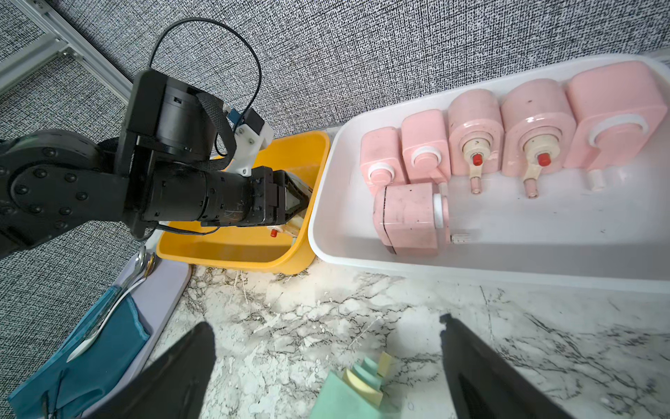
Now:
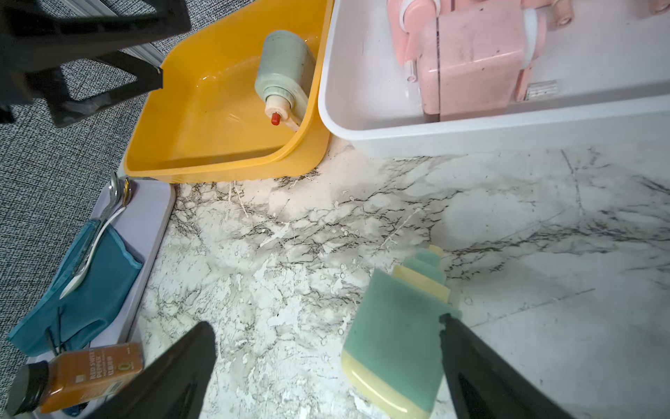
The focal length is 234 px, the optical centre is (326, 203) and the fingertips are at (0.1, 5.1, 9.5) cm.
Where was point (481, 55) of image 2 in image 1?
[408, 221]
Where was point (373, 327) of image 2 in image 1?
out of view
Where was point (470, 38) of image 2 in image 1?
[403, 208]
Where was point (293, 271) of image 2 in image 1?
[277, 360]
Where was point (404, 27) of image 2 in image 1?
[371, 181]
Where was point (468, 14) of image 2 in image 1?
[403, 191]
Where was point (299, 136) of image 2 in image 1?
[291, 252]
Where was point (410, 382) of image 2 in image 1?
out of view
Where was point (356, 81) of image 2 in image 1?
[340, 209]
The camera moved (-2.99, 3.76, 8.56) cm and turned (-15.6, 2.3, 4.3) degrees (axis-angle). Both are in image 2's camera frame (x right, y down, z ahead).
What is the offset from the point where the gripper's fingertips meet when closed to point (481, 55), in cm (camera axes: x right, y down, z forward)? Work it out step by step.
Same point in image 1: (408, 221)
Lens distortion: small, but non-square pixels can throw off triangulation
Estimated depth ≈ 15.9 cm
Right of the camera ≈ 10.5 cm
Down from the camera ≈ -9.4 cm
From the fingertips = (right, down, depth) - fingertips = (10.5, -9.4, 15.9) - (0.1, 5.1, 9.5) = (10.4, -14.5, 6.4) cm
Would the fingertips close on that exact spot? no
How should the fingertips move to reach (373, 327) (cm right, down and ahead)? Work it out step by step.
Same point in image 1: out of view, so can't triangulate
Estimated depth ≈ 13.8 cm
Right of the camera ≈ 2.8 cm
Down from the camera ≈ 6.8 cm
From the fingertips = (right, down, depth) - fingertips = (2.8, 6.8, 13.8) - (0.1, 5.1, 9.5) = (2.7, 1.7, 4.3) cm
Would the fingertips close on that exact spot? no
